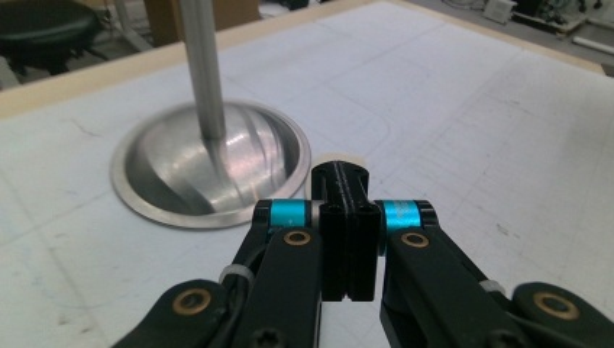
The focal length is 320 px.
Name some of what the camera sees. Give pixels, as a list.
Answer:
- blade (341, 157)

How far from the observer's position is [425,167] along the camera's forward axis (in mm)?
261

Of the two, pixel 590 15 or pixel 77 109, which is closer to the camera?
pixel 77 109

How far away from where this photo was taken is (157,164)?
225 millimetres

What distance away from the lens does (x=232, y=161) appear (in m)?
0.24

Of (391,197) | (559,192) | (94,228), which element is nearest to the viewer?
(94,228)

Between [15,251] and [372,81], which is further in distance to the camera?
[372,81]

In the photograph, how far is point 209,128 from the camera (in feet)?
0.76

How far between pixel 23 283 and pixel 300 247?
0.600 feet

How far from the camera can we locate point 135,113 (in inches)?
10.93

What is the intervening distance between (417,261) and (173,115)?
0.26 m

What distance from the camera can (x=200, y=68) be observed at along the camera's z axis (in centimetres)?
19.6

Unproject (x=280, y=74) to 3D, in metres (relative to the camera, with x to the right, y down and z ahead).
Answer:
(-0.030, -0.112, 0.353)

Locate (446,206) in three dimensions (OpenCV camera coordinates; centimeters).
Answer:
(10.3, 2.4, 23.2)

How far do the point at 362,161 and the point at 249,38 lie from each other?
267 mm

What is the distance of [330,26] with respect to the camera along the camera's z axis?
47.7 cm

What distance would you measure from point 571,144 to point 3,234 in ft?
1.51

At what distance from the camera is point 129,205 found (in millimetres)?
203
